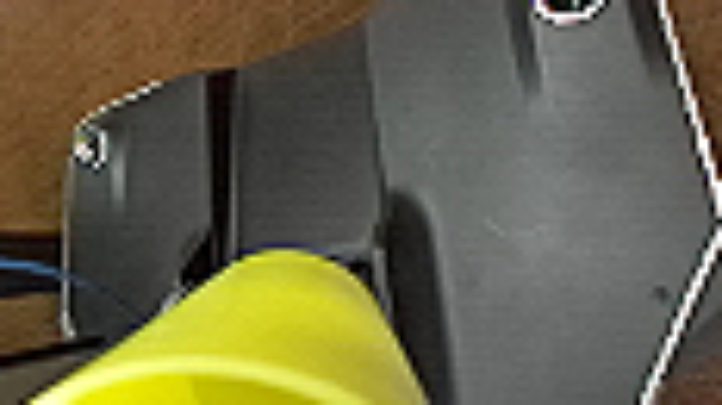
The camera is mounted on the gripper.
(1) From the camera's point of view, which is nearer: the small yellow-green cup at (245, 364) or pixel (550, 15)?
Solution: small yellow-green cup at (245, 364)
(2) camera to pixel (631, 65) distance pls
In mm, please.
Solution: 423
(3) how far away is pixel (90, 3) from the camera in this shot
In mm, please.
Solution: 971
